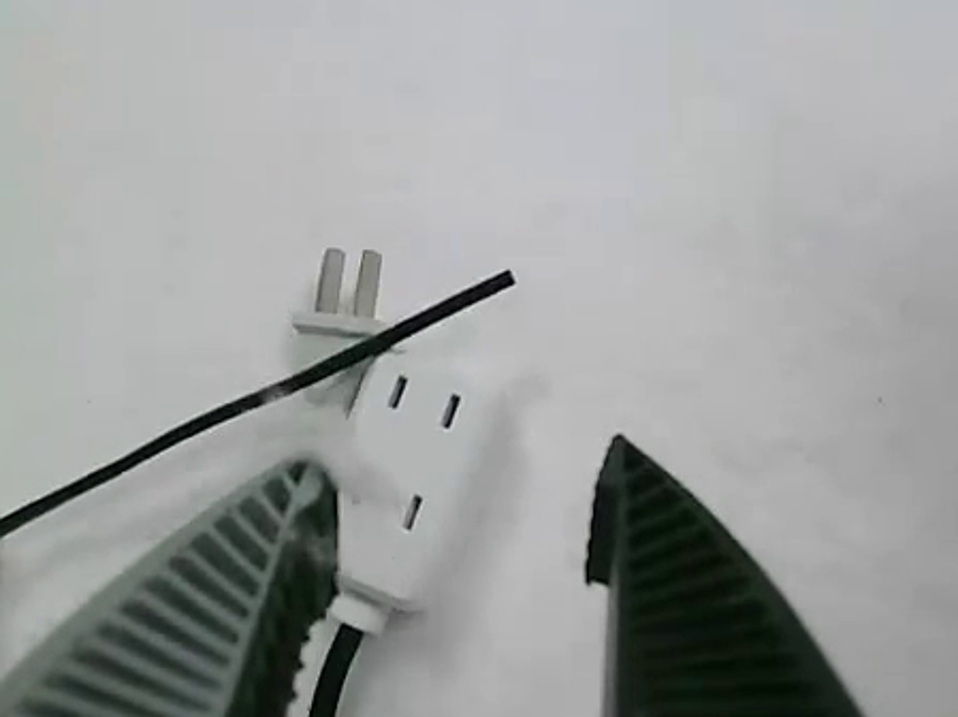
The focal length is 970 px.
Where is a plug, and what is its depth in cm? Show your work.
Pixel: (421, 419)
Edges: (362, 631), (439, 364)
Span in pixels = sqrt((439 - 362)**2 + (631 - 364)**2) = 278 px
True span ~ 5.1 cm
Distance = focal length * true span / span in pixels = 970 * 5.1 / 278 = 17.8 cm
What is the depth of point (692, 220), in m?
0.19
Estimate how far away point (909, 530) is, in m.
0.17
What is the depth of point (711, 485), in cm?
17.9
